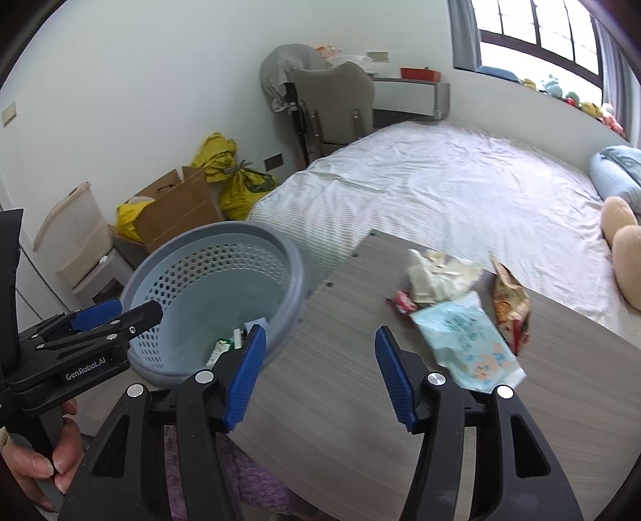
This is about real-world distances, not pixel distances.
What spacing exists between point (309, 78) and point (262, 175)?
1.985 ft

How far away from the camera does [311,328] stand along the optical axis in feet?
0.796

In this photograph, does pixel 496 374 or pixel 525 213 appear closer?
pixel 496 374

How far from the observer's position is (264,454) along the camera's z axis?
6.14 inches

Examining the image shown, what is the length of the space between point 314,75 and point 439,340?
126.9 cm

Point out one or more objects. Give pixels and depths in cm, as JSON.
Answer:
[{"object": "bed", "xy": [441, 188], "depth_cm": 58.7}, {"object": "red wrapper", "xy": [403, 301], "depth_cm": 22.9}, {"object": "light blue wipes pack", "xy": [465, 341], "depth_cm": 16.6}, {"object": "grey perforated basket", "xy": [224, 241], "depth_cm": 37.3}, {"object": "wooden table", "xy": [361, 401], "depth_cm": 18.3}, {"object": "orange snack bag", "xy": [511, 305], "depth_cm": 20.0}]

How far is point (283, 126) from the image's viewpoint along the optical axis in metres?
1.498

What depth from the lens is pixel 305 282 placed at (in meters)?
0.277

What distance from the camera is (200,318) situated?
0.422m

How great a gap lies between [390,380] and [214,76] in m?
1.562

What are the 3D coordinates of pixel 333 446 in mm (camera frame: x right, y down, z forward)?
(10, 142, 158)

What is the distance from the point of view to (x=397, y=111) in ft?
3.662

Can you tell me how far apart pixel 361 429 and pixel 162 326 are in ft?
1.084

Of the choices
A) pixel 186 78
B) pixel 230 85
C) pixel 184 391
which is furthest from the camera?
pixel 230 85

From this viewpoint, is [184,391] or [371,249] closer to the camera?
[184,391]

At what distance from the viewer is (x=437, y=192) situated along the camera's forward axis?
1.890ft

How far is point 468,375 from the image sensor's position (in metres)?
0.161

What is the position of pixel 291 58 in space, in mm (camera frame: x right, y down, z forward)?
(-167, -1188, 1008)
